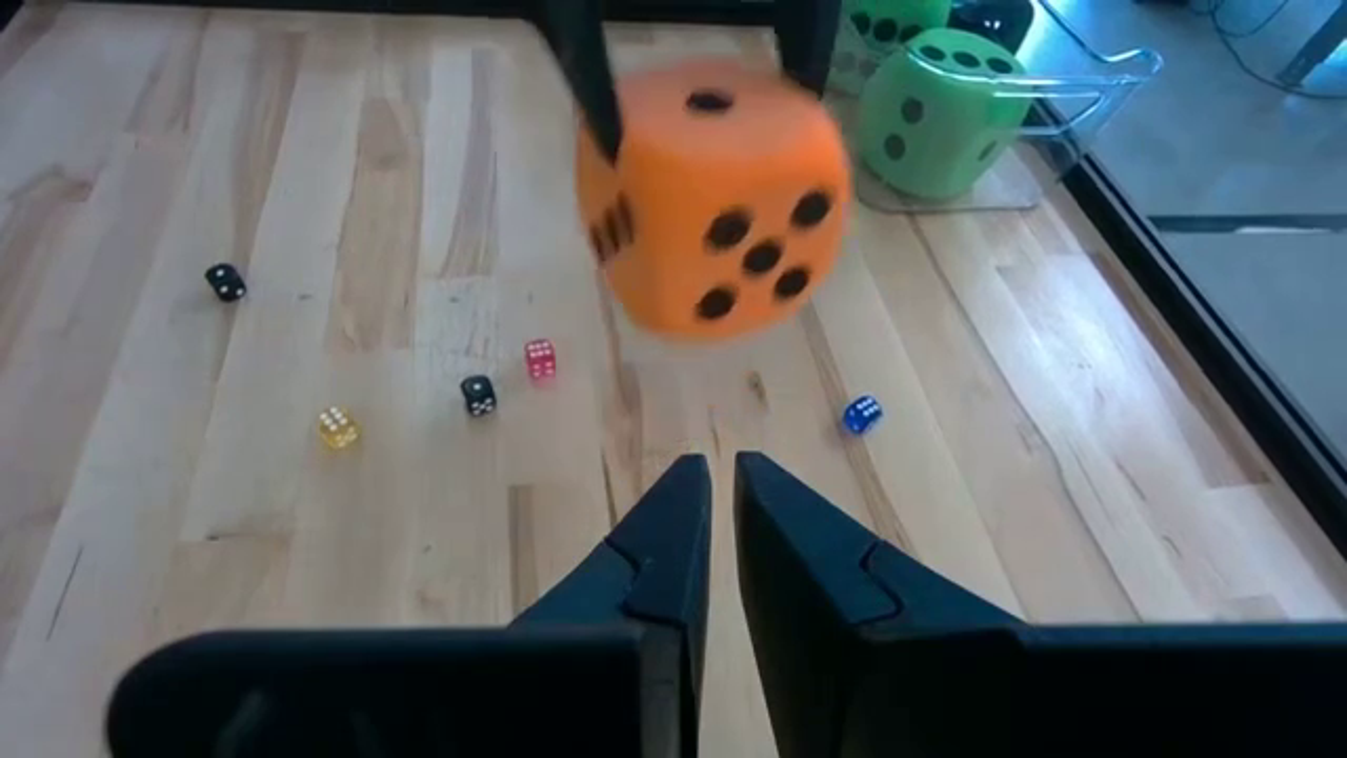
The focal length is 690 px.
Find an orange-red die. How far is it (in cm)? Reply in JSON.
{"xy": [712, 213], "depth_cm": 22.0}
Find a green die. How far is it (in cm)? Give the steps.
Location: (937, 123)
Opposite edges: (880, 178), (997, 46)
Apparent size = √((997 - 880)² + (178 - 46)²) = 176 px
Real size ≈ 10.4 cm
Distance from the camera = focal length · real size / apparent size = 690 · 10.4 / 176 = 40.8 cm
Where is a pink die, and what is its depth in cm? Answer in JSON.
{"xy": [539, 356], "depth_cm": 34.2}
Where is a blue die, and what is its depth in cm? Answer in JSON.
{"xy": [863, 413], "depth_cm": 34.0}
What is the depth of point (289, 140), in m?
0.425
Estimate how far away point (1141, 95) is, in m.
2.395
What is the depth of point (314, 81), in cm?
46.4
